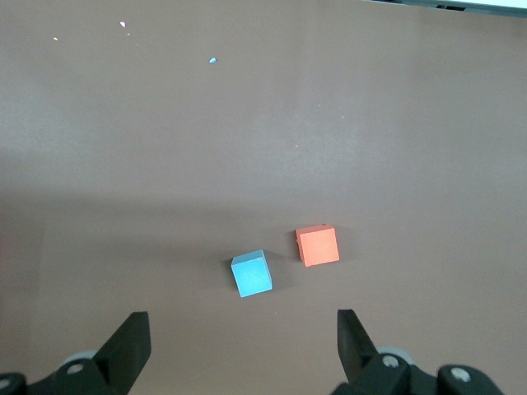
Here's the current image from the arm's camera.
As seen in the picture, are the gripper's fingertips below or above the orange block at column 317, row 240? The gripper's fingertips appear below the orange block at column 317, row 240 in the picture.
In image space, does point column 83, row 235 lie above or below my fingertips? In the shot, point column 83, row 235 is above the fingertips.
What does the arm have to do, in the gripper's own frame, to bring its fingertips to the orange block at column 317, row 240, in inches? Measured from the fingertips in the gripper's own frame, the orange block at column 317, row 240 lies 4.1 in to the right, 2.3 in down and 15.3 in forward.
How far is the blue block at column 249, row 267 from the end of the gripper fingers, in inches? Right now, the blue block at column 249, row 267 is 15.9 in from the gripper tips.
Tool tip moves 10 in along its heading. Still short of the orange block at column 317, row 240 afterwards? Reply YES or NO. YES
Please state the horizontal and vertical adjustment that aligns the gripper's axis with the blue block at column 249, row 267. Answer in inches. The sideways and vertical offset from the gripper's axis to the blue block at column 249, row 267 is 0.5 in to the left and 4.2 in down.
